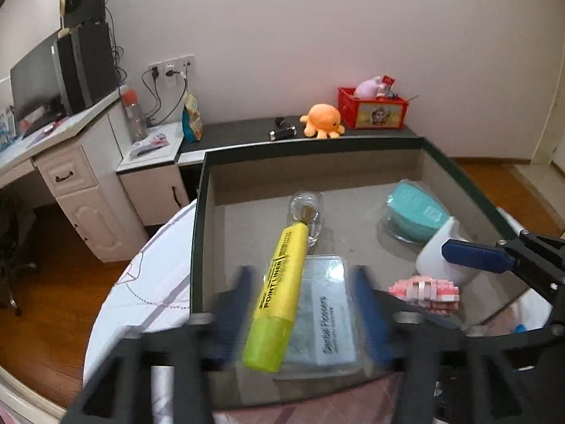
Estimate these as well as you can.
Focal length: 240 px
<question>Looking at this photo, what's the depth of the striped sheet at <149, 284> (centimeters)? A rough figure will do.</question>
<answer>19</answer>
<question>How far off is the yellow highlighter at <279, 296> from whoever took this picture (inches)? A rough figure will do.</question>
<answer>5</answer>
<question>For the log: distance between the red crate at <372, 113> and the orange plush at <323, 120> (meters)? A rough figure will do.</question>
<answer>0.29</answer>
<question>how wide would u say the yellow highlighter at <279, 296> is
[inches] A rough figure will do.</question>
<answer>1</answer>
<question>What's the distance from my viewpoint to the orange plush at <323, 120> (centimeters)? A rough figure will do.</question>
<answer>100</answer>
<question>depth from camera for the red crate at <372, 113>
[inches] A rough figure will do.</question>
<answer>43</answer>
